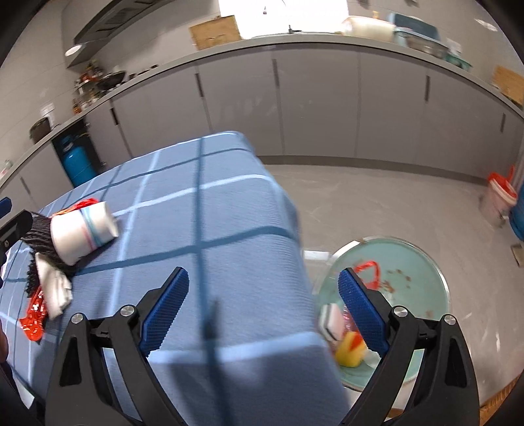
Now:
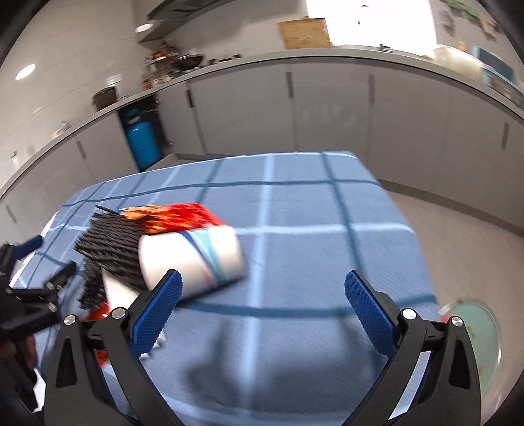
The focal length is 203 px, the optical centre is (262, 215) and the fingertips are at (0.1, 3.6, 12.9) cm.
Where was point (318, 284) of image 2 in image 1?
[163, 235]
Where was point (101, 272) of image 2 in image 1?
[35, 257]
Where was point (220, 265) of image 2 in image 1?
[95, 231]
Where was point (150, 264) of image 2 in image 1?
[55, 237]
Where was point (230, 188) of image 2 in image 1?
[123, 184]
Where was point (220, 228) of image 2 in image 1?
[94, 205]
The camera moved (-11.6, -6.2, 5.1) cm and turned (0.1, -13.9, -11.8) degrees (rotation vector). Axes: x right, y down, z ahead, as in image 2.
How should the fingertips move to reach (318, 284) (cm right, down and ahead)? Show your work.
In image 1: (163, 235)
Lens distortion: too large to triangulate
Depth ≈ 18.1 cm
Right of the camera ≈ 5.3 cm
Down from the camera ≈ 6.6 cm
From the fingertips = (right, down, depth) − fingertips = (5.3, 6.6, 18.1) − (0.1, 3.6, 12.9) = (5.2, 3.0, 5.2) cm
Between the fingers? no
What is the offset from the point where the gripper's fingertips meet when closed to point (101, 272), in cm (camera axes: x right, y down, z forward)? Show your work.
In image 1: (35, 257)
Lens distortion: too large to triangulate
Depth ≈ 16.7 cm
Right of the camera ≈ -18.0 cm
Down from the camera ≈ 6.3 cm
From the fingertips = (right, down, depth) − fingertips = (-18.0, 6.3, 16.7) − (0.1, 3.6, 12.9) = (-18.1, 2.7, 3.8) cm
Between the fingers? no
